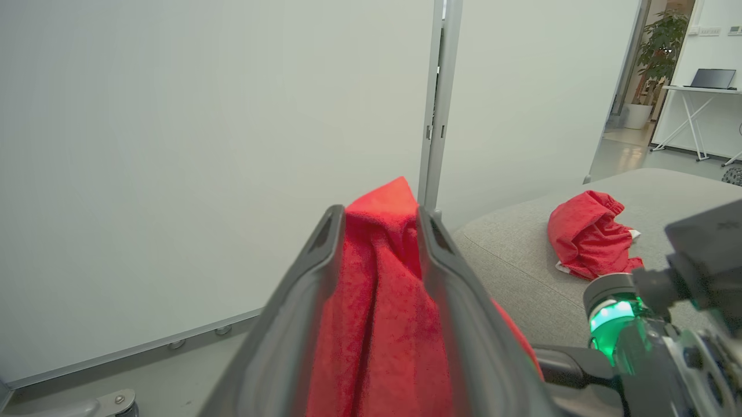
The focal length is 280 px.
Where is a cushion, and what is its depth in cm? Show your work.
Pixel: (588, 234)
Endpoints: (554, 252), (623, 225)
Apparent size = sqrt((623 - 554)^2 + (252 - 225)^2) = 74 px
Physical size: about 10.9 cm
Distance = focal length * physical size / apparent size = 280 * 10.9 / 74 = 41.2 cm
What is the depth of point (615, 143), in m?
3.22
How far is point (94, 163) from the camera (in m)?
0.48
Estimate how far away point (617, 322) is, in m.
0.17
